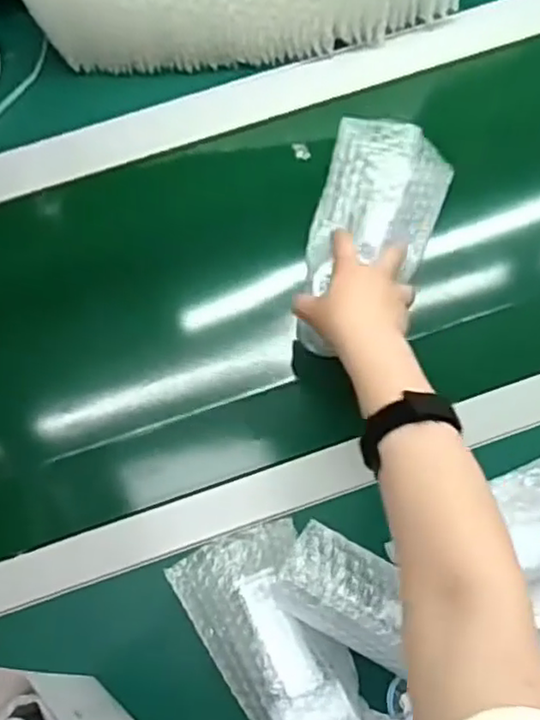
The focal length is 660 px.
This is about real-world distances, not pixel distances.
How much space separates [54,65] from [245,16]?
0.594 ft

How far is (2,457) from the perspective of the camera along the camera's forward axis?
913 mm

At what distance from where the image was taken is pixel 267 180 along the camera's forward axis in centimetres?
96.3

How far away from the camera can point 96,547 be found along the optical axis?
1.848 feet

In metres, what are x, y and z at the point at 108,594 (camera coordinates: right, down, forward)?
(-0.134, 0.200, 0.521)

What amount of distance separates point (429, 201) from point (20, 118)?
38.0 centimetres

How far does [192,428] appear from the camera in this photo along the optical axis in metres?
1.091

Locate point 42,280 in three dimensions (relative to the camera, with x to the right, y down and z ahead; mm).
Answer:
(-273, -72, 880)

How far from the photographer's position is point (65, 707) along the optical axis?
1.129ft

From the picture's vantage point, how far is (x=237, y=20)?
0.664 metres

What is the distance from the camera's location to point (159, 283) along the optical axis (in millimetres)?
974

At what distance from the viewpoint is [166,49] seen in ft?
2.233

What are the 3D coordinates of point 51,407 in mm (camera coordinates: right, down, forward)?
(-298, 85, 946)

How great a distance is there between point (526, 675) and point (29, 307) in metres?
0.773

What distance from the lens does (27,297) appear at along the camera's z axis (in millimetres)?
876

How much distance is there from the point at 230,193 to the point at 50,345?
1.006ft
